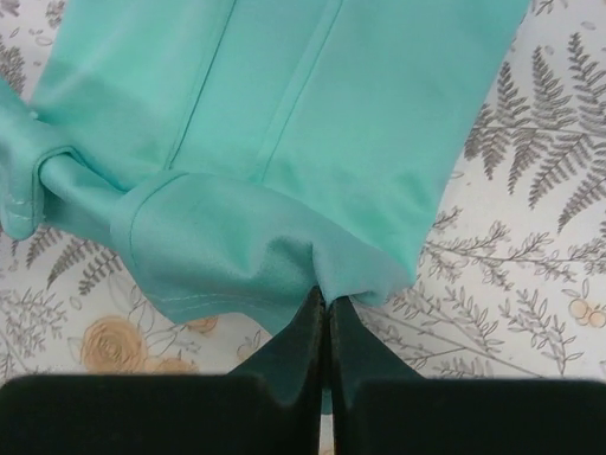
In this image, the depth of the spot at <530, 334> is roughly 22.6 centimetres.
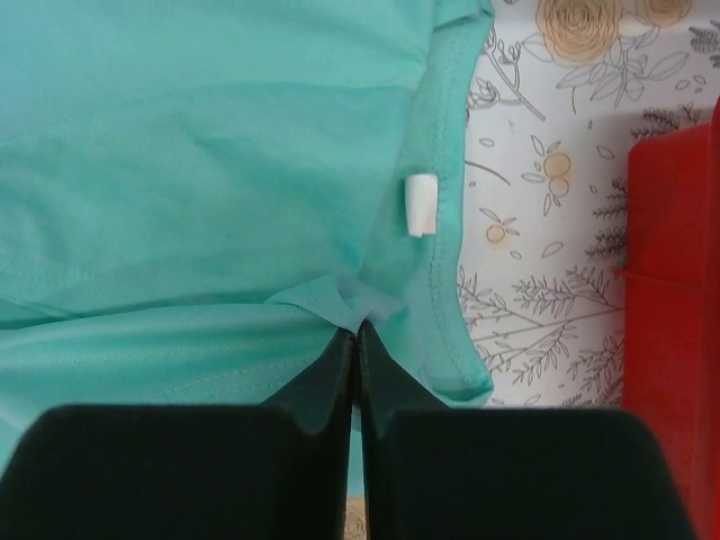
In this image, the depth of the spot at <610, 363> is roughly 22.1 centimetres.
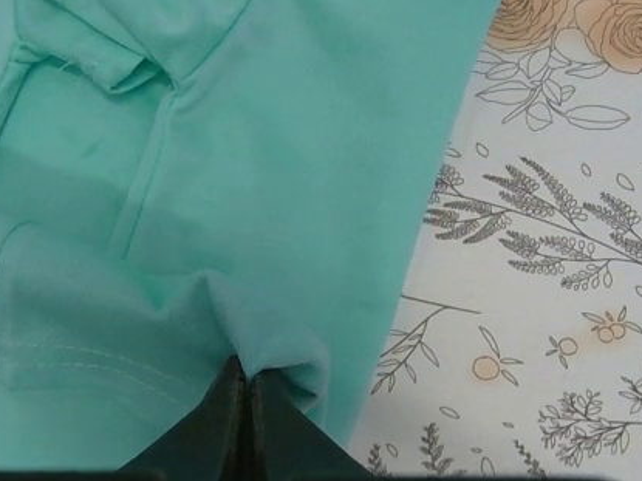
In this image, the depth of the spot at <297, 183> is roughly 20.2 centimetres.
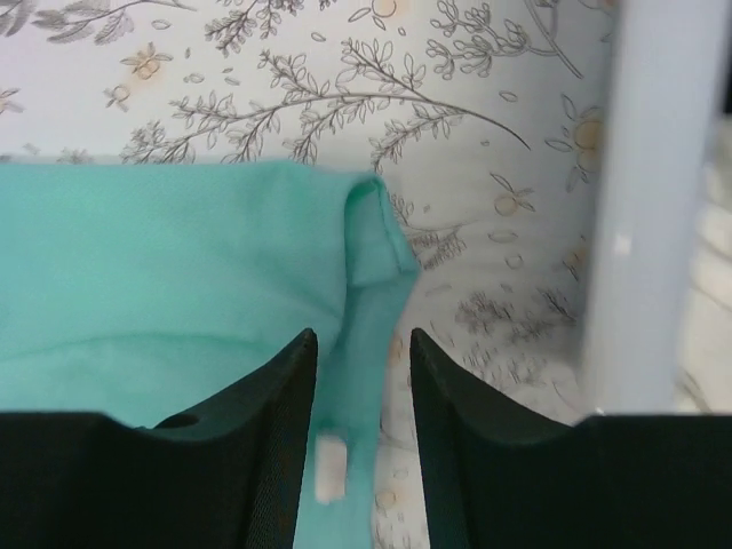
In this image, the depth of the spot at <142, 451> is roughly 4.1 centimetres.
